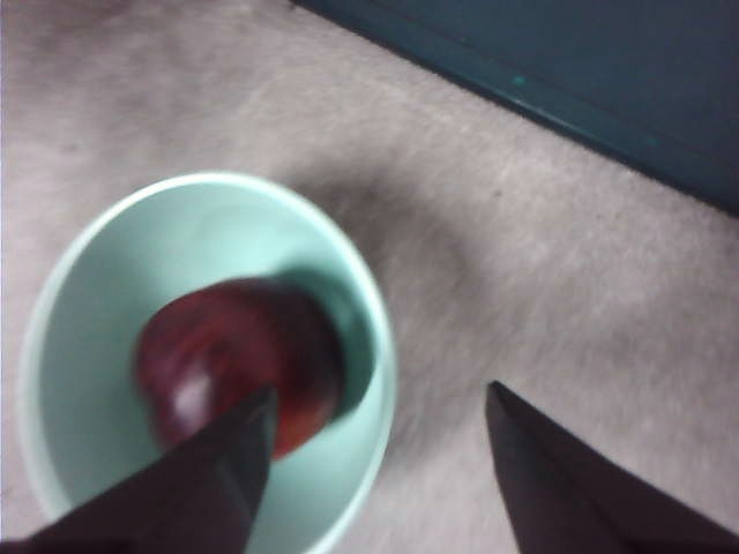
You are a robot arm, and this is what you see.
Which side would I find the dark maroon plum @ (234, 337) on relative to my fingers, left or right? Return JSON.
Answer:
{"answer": "left"}
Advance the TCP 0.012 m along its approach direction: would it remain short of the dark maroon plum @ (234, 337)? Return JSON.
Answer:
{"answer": true}
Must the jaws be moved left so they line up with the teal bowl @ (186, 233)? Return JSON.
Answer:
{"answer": true}
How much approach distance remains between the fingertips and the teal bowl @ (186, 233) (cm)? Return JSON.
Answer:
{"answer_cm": 5.9}
